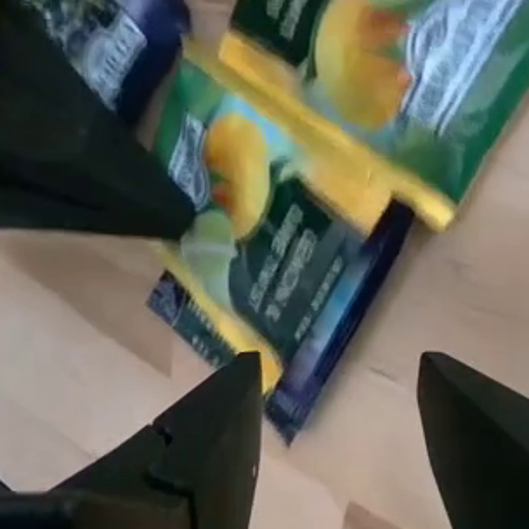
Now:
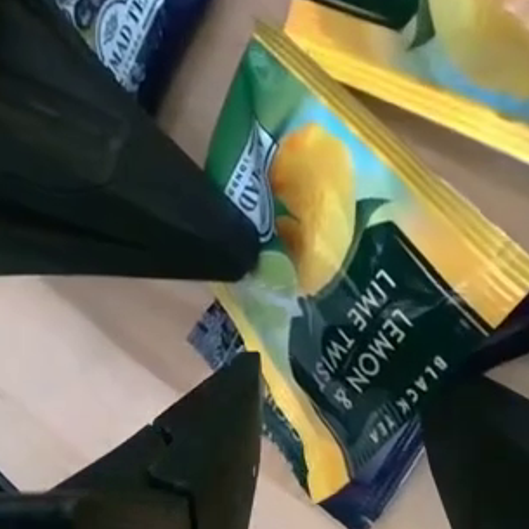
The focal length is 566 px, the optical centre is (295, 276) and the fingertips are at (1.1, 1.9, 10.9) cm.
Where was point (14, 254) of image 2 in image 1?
[2, 212]
